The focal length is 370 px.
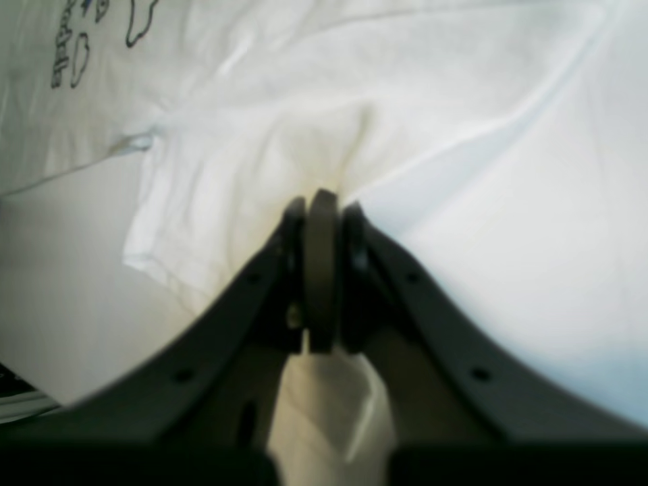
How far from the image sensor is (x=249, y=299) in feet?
0.25

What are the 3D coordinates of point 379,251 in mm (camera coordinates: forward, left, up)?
(90, -14, -2)

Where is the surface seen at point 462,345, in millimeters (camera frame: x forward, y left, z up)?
(64, -24, -18)

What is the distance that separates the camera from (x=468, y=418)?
0.175 feet

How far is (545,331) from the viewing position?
0.307 ft

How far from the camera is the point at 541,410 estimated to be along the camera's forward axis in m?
0.05

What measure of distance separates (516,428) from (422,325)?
2.3cm

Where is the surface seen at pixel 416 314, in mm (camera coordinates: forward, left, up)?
(72, -18, -14)

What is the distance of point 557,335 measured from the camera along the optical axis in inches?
3.62

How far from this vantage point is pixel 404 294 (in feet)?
0.25

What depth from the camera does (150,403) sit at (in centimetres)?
5.4

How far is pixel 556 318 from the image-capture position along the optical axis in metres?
0.09

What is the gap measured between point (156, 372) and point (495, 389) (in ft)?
0.17

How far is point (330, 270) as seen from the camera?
9.3 cm
